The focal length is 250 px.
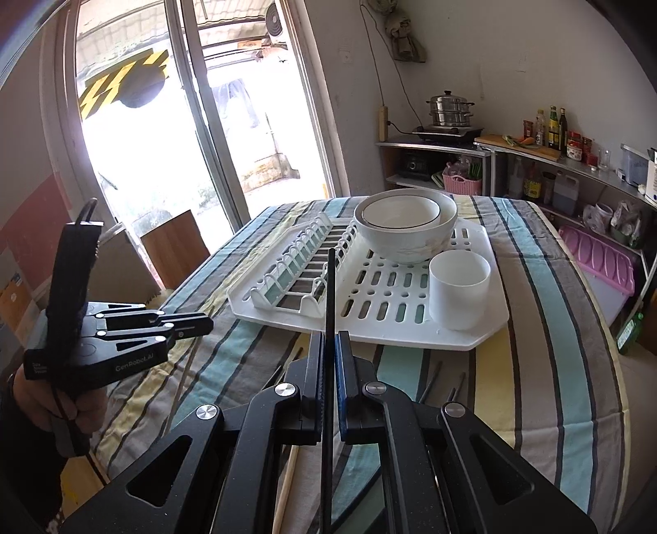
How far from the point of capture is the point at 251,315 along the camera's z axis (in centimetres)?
33.6

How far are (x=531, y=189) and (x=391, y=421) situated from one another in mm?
1578

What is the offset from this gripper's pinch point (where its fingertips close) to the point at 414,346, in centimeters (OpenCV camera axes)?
(8.9, 3.6, 11.2)

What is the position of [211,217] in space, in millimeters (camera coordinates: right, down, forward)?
(-613, -311, 1229)

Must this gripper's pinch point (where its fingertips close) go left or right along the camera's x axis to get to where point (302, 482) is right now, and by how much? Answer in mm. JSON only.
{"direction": "left", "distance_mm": 22}

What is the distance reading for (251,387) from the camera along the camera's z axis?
0.26 metres

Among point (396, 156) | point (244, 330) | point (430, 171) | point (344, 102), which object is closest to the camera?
point (244, 330)

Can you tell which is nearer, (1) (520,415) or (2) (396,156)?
(1) (520,415)

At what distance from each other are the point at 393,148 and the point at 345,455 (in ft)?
5.50

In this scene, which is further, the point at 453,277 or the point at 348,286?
the point at 348,286

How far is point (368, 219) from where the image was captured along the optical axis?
0.37 meters

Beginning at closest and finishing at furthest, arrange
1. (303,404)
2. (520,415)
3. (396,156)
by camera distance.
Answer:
(303,404), (520,415), (396,156)

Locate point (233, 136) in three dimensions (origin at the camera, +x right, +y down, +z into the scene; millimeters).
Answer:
(-1003, -1494, 2299)

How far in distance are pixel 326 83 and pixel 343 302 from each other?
132.8 cm

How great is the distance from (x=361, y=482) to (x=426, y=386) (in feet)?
0.36

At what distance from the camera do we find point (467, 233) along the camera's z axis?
1.268 ft

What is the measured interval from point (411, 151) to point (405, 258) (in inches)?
54.81

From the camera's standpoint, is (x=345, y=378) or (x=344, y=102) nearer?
(x=345, y=378)

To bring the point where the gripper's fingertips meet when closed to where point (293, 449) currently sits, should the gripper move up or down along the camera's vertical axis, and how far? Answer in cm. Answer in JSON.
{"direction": "down", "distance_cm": 12.1}

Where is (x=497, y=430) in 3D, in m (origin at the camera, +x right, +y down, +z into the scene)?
(0.153, 0.139, 0.155)

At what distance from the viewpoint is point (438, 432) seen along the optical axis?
0.06 m

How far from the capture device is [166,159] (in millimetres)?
967

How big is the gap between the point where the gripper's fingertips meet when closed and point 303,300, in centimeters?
17.9

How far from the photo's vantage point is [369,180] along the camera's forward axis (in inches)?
60.01

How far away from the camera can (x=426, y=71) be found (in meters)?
1.21

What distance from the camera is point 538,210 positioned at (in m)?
0.41

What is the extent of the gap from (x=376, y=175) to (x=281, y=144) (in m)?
1.62
